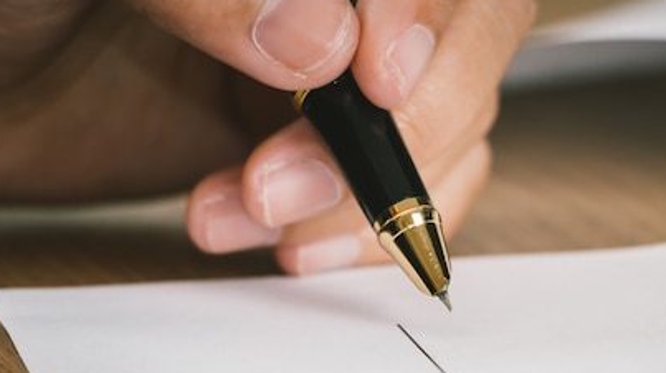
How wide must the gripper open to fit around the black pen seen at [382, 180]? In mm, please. About 10 millimetres.
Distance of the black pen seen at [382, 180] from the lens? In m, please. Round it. About 0.31 metres.
